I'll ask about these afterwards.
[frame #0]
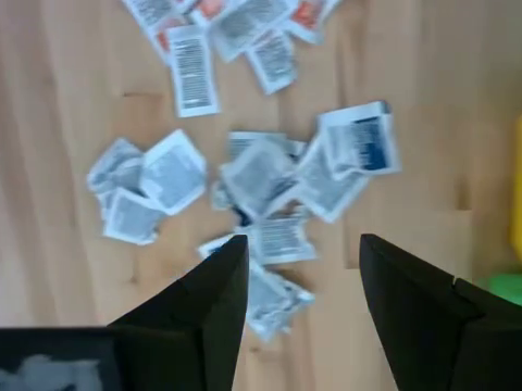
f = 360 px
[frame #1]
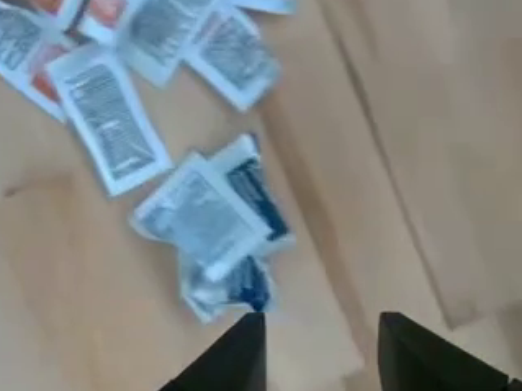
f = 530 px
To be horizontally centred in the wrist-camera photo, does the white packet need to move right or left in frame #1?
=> right
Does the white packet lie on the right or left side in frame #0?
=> left
